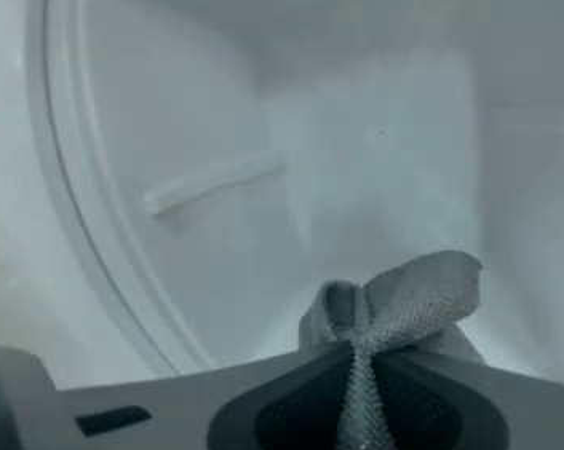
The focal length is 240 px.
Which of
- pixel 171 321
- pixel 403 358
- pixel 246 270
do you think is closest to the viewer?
pixel 403 358

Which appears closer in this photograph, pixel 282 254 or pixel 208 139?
pixel 208 139

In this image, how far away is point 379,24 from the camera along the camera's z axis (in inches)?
5.75

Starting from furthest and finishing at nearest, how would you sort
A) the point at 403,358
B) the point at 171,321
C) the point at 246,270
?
the point at 246,270, the point at 171,321, the point at 403,358

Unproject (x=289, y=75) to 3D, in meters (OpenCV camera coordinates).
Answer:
(0.000, -0.129, 0.195)

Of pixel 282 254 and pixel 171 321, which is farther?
pixel 282 254

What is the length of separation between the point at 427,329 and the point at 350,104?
0.177m

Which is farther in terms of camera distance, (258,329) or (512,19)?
(258,329)

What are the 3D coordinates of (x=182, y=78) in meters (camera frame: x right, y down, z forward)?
(-0.073, -0.097, 0.156)

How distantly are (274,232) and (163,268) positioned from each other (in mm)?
102

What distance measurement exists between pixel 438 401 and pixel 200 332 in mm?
142

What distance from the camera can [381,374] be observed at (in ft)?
0.262

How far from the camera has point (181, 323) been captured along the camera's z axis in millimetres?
146

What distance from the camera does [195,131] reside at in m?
0.165

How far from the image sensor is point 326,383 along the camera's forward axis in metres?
0.074

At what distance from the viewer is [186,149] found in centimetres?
15.9

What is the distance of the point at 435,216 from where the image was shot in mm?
184

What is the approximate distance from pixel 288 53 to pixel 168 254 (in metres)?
0.181

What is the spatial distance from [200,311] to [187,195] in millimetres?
73

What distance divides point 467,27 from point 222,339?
293 millimetres

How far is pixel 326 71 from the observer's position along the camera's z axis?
180 millimetres

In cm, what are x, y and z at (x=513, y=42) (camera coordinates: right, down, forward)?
(14.1, -12.7, 8.6)

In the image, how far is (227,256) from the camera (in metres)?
0.179
